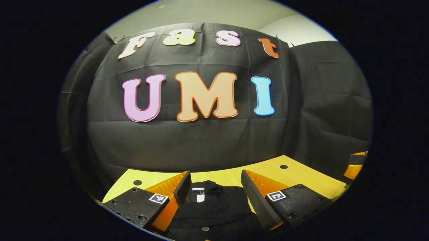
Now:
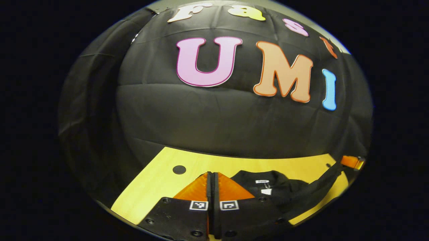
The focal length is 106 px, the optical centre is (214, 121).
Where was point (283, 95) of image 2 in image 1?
[206, 116]
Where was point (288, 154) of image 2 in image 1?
[232, 164]
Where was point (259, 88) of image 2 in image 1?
[181, 117]
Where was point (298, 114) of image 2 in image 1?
[226, 129]
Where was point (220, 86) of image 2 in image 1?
[154, 120]
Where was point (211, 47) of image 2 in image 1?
[144, 86]
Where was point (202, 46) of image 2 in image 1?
[139, 86]
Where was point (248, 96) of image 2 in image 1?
[176, 123]
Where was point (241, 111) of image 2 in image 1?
[172, 136]
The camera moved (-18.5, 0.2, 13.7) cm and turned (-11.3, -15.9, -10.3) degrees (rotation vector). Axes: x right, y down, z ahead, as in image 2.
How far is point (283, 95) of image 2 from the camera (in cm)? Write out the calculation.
In image 1: (206, 116)
Lens distortion: too large to triangulate
Depth by eye ≈ 37.6 cm
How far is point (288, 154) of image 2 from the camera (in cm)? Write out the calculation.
In image 1: (232, 164)
Lens distortion: too large to triangulate
Depth by eye ≈ 47.9 cm
